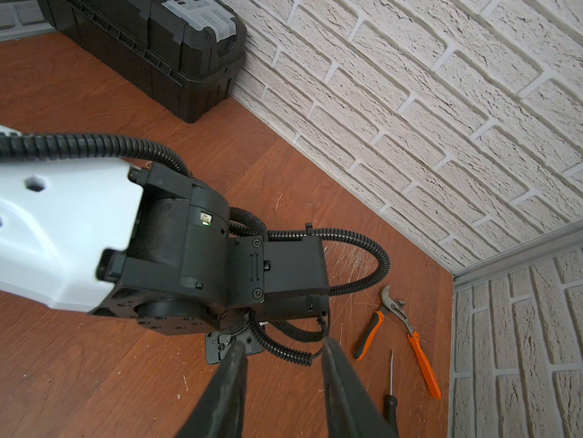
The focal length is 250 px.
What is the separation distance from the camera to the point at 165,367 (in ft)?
1.112

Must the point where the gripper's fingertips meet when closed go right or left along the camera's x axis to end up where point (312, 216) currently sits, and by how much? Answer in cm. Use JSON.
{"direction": "right", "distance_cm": 5.0}

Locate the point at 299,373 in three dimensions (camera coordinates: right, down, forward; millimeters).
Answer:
(13, 237, 408)

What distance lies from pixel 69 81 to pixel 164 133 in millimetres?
202

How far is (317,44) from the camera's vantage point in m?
0.533

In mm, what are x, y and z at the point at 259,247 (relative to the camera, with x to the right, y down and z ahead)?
(-23, 19, 174)

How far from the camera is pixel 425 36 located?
0.443 m

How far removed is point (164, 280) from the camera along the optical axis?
4.90 inches

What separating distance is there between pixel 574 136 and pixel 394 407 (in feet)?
1.772

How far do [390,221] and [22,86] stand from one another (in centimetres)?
85.9

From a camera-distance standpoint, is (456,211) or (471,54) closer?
(471,54)

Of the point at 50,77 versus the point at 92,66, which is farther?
the point at 92,66

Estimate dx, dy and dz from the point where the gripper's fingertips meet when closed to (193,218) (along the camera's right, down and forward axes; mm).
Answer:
(-58, -50, 50)

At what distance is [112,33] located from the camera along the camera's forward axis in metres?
0.471

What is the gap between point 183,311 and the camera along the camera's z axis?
13.6 centimetres

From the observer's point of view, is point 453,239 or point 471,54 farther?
point 453,239

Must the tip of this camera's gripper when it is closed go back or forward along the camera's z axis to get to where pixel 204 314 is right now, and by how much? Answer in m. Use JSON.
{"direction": "forward", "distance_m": 0.054}

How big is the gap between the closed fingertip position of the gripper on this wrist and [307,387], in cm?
37.1

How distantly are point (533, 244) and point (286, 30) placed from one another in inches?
28.01

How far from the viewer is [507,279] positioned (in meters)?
0.555

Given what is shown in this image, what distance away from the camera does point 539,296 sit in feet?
1.536

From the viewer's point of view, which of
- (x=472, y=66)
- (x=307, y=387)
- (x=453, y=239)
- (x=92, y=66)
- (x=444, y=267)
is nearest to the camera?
(x=307, y=387)

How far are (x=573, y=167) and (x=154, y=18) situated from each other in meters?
0.799

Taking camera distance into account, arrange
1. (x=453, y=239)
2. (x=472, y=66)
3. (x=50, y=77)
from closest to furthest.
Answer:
1. (x=472, y=66)
2. (x=50, y=77)
3. (x=453, y=239)

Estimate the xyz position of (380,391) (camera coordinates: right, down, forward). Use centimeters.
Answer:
(16.2, 29.3, 45.2)

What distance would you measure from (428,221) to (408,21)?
16.85 inches

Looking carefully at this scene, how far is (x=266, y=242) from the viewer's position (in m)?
0.175
